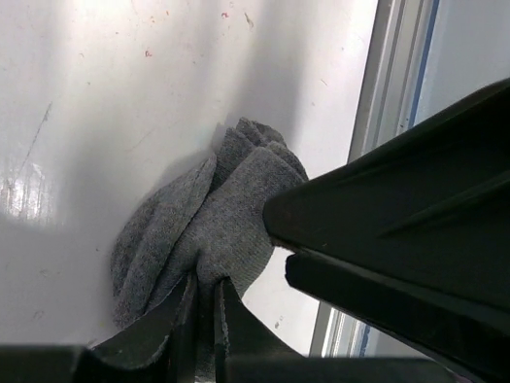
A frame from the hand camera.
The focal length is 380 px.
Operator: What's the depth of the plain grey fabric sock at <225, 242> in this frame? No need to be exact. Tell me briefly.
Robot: Estimated at 14 centimeters.
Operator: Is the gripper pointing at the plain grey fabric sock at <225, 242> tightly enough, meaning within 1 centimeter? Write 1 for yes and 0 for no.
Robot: 0
